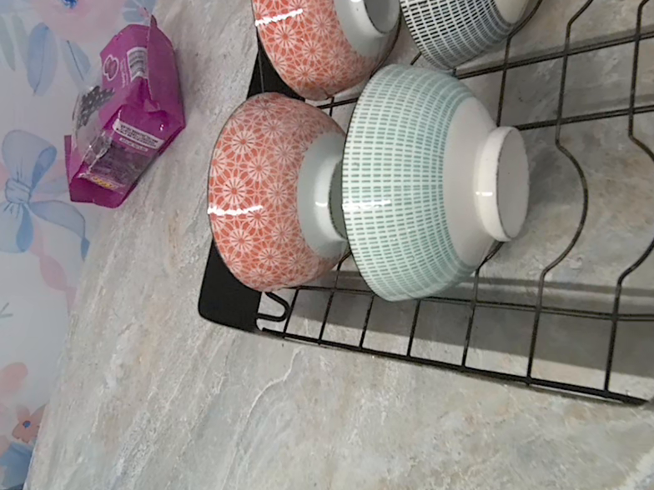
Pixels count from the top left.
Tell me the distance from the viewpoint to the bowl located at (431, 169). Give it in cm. 24.5 centimetres.
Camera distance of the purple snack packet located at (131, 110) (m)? 0.578 metres.
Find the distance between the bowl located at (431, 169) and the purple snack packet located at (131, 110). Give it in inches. 17.4 inches.
